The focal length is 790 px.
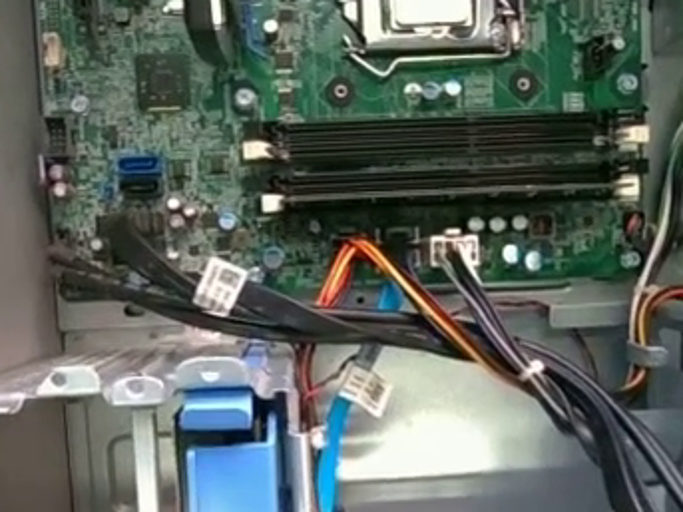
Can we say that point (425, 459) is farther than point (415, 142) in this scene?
Yes

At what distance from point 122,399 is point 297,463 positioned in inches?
1.84

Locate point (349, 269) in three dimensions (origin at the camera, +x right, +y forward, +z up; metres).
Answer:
(0.003, 0.293, -0.006)

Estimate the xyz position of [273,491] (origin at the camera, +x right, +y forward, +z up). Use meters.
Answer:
(-0.016, 0.186, -0.057)

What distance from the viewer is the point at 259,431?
19.8 centimetres

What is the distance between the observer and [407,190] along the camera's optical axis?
1.048 ft

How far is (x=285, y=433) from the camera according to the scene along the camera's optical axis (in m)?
0.197

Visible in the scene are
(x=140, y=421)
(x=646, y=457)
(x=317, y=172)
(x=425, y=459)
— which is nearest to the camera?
(x=140, y=421)

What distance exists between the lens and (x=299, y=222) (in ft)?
1.064

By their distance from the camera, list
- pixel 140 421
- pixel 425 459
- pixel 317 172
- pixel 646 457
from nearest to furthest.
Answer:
pixel 140 421 < pixel 646 457 < pixel 317 172 < pixel 425 459

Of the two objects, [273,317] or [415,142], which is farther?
[415,142]

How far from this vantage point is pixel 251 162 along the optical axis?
316 millimetres

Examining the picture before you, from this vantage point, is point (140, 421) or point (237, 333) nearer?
point (140, 421)

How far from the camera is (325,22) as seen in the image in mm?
329

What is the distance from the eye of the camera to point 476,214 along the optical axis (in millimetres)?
326

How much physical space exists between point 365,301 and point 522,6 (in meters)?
0.134

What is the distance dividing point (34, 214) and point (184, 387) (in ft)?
0.496

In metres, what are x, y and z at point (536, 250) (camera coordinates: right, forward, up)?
(0.081, 0.331, 0.002)

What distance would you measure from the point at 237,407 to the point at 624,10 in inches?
9.81

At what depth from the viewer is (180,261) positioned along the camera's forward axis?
0.321 meters

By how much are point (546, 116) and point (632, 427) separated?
0.430ft

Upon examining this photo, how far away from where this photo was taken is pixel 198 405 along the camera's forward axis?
18.0cm
